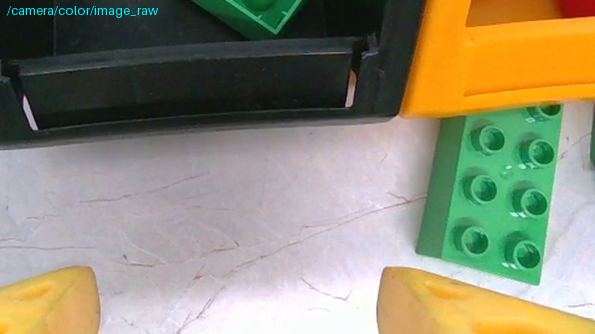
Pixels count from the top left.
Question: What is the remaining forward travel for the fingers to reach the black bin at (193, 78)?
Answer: Close to 56 mm.

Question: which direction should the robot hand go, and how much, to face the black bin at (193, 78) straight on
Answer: Shift 12 mm left and 22 mm up.

